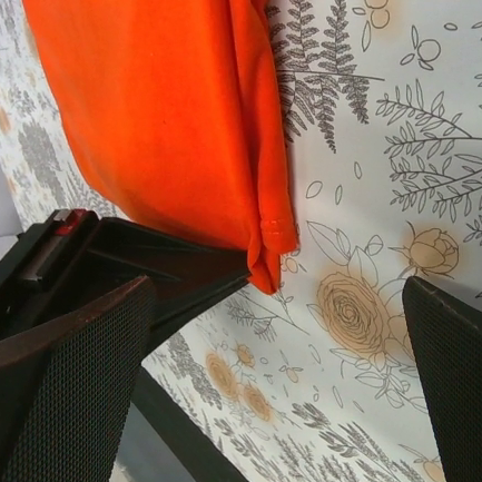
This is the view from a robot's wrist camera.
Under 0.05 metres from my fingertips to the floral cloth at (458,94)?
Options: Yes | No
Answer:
No
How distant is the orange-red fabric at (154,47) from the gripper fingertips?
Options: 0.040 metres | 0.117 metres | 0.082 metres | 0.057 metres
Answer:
0.117 metres
